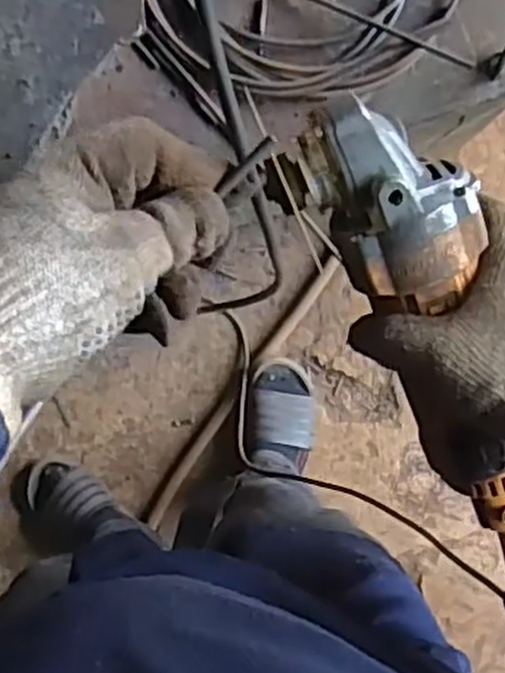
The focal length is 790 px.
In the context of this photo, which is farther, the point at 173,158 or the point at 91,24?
the point at 91,24

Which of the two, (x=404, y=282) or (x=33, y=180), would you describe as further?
(x=404, y=282)

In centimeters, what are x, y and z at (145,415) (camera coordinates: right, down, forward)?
(-16.6, 12.6, 124.1)

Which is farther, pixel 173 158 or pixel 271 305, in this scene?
pixel 271 305

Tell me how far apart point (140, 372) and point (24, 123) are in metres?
0.883

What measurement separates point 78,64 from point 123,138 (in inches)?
2.93

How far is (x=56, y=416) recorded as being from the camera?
4.085 feet

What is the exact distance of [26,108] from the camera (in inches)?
14.83

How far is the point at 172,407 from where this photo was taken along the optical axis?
4.073 feet

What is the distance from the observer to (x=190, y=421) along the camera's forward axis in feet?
4.080

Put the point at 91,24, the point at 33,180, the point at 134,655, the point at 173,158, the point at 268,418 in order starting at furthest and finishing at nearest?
the point at 268,418 > the point at 91,24 > the point at 173,158 > the point at 33,180 > the point at 134,655

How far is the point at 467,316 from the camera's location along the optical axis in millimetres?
383

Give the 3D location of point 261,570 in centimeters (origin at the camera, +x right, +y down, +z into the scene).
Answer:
(0.5, 12.6, 41.6)

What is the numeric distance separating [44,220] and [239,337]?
3.064 feet

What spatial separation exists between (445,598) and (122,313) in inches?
42.39

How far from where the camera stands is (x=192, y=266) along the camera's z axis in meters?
0.346

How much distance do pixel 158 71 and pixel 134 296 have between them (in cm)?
45.8

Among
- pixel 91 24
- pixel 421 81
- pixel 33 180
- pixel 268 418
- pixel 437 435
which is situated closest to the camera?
pixel 33 180

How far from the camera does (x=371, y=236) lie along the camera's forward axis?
1.247 feet

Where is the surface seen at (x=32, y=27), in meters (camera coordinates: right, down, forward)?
(-0.099, -0.139, 0.379)

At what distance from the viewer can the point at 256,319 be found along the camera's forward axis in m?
1.218

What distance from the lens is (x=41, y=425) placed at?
1264mm

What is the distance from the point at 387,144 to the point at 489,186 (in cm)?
93.5
